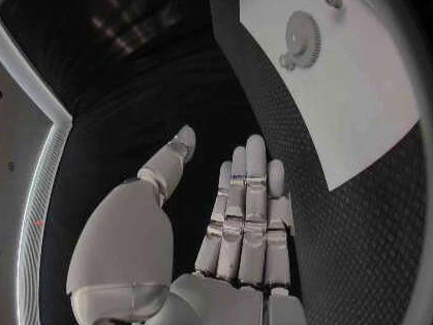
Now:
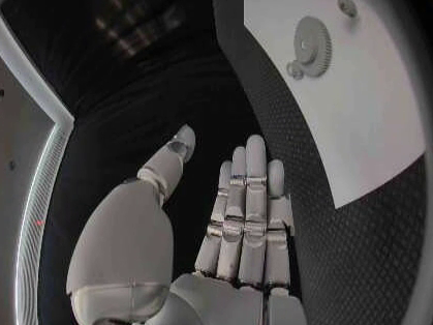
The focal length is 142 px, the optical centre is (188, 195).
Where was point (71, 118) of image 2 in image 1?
[69, 117]
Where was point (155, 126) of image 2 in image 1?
[153, 123]
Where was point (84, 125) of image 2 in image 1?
[82, 124]
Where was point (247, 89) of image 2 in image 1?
[243, 84]
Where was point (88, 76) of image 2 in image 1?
[86, 75]
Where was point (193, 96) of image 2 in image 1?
[191, 93]
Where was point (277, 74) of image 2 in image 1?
[271, 66]
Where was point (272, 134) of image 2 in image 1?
[268, 126]
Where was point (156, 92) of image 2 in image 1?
[154, 90]
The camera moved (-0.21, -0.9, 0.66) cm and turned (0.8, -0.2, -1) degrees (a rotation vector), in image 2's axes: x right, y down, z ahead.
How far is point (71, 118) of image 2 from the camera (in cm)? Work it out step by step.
Same point in image 1: (69, 117)
Lens distortion: too large to triangulate
Depth by eye: about 149.3 cm
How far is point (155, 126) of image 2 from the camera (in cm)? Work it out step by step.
Same point in image 1: (153, 123)
Lens distortion: too large to triangulate
Depth by eye: about 95.9 cm
